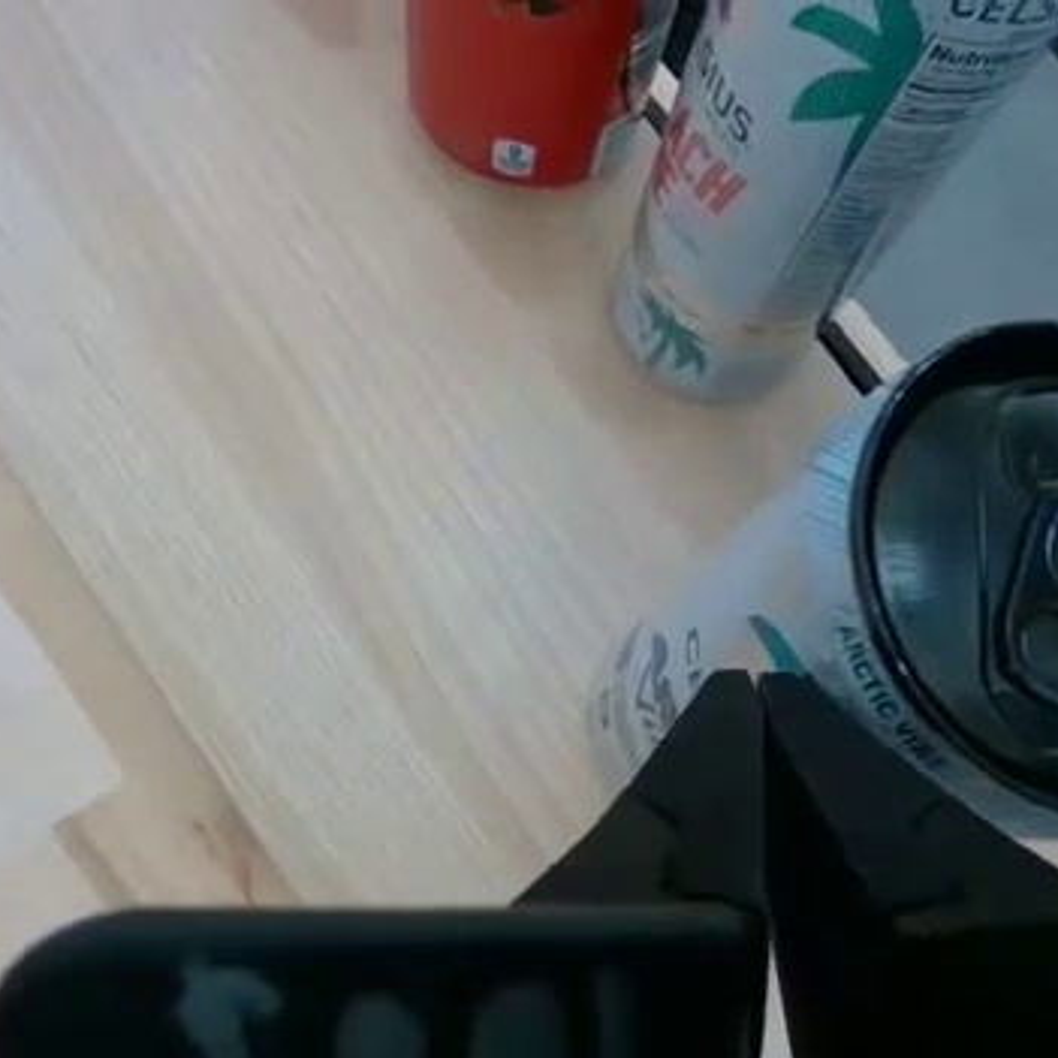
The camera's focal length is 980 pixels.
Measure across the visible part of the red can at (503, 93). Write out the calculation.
Real size ≈ 6.2 cm
Edge pixels: (411, 93), (646, 93)
Size in pixels = 646 - 411 = 235 px
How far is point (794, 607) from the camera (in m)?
0.113
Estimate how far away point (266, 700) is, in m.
0.223
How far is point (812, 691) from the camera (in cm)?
9.8
